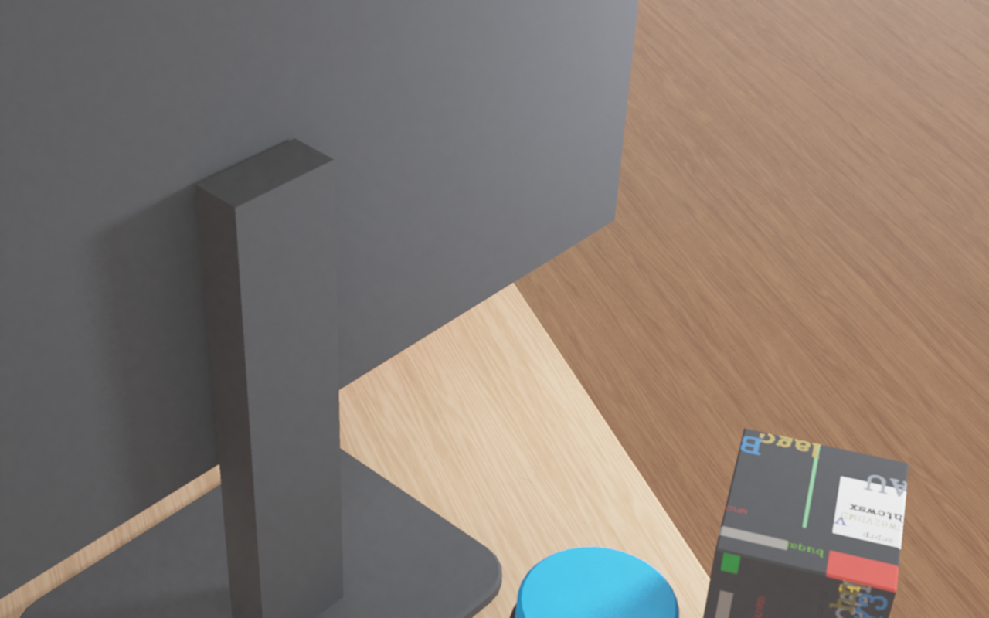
Depth-wise, which is further back, the point at x=873, y=588 or the point at x=988, y=599?
[a] the point at x=988, y=599
[b] the point at x=873, y=588
a
What's the camera depth reading for the point at x=868, y=425?
[a] 230.9 cm
[b] 121.9 cm
a
From this vantage point, how far off is the point at x=278, y=391?
[a] 69.2 cm
[b] 42.1 cm
[c] 113.5 cm
a
Nearer to camera: the point at x=326, y=220, or the point at x=615, y=95?
[a] the point at x=615, y=95
[b] the point at x=326, y=220
b
